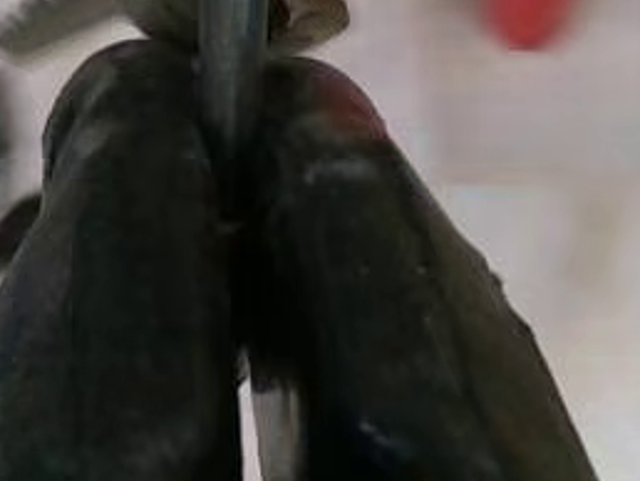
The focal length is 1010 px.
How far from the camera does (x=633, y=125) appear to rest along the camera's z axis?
919mm

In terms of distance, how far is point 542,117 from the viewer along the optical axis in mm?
920

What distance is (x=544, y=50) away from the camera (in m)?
0.937

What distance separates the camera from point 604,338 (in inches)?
34.60

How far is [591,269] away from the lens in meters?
0.890

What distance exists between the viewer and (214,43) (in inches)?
3.04

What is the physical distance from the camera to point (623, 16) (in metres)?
0.948
